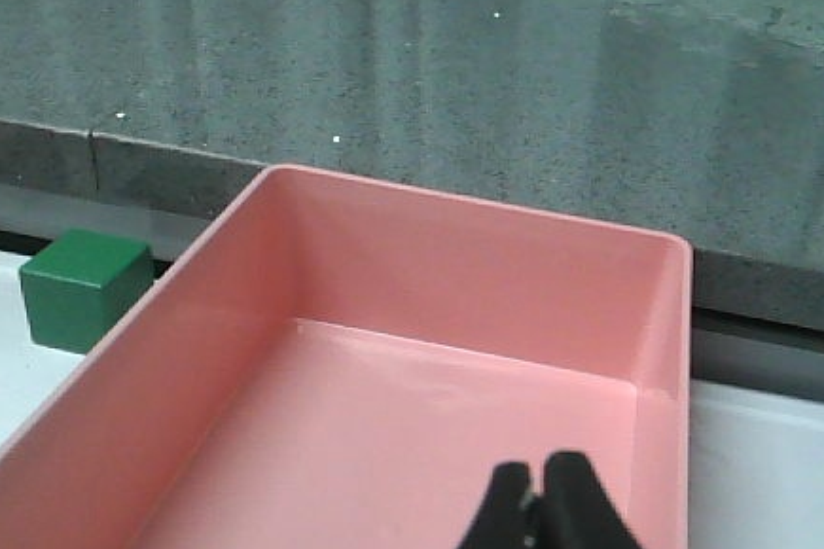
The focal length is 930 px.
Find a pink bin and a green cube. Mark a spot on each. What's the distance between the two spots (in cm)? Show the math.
Pink bin: at (247, 485), depth ≈ 44.8 cm
Green cube: at (88, 277), depth ≈ 50.2 cm
Difference across the image ≈ 14.2 cm
Depth difference = 50.2 - 44.8 = 5.4 cm
Straight-line distance = √(difference across the image² + depth difference²) = √(14.2² + 5.4²) = 15.2 cm
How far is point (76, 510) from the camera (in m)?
0.365
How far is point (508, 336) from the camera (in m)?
0.551
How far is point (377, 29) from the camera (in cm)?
76.0
